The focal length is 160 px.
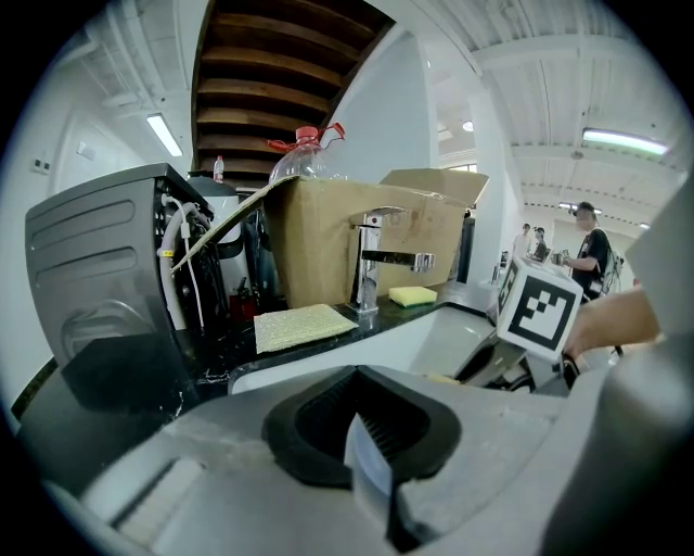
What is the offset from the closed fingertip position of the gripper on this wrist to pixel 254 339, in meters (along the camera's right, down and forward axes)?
(-0.131, 0.022, 0.075)

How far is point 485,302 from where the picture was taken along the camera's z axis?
0.357 m

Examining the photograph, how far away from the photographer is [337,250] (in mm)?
291

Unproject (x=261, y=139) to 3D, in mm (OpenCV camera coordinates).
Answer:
(-885, -1414, 1216)

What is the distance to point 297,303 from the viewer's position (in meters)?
0.375

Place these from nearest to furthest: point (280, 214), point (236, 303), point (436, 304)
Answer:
1. point (280, 214)
2. point (436, 304)
3. point (236, 303)

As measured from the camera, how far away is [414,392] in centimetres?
6.5

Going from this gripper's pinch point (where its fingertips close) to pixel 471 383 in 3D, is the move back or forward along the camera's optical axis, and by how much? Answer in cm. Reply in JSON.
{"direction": "forward", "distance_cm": 3.3}

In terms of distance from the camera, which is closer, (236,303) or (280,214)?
(280,214)

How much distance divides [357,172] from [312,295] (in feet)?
3.933

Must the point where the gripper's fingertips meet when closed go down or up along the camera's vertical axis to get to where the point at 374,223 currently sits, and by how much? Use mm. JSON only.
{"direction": "up", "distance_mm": 146}

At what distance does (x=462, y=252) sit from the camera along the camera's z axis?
1326 millimetres

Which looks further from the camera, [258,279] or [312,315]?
[258,279]

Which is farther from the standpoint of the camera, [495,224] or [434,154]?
[495,224]

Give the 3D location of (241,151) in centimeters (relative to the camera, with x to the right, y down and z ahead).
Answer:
(-109.3, -129.7, 120.4)

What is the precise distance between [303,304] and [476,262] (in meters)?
1.484

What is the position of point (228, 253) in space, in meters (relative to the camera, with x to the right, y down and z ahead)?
(-0.792, -0.177, 0.912)

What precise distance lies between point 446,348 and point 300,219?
406 millimetres

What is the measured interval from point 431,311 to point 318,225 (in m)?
0.281

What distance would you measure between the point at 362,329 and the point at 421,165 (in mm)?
908

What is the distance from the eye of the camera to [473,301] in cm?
36.4

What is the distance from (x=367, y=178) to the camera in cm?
105.9

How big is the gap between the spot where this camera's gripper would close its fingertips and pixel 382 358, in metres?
0.178

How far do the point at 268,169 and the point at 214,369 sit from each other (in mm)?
2060

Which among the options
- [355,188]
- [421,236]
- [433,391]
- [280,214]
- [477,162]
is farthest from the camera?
[477,162]

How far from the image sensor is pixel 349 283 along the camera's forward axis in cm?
31.2

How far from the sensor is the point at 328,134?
4.432ft
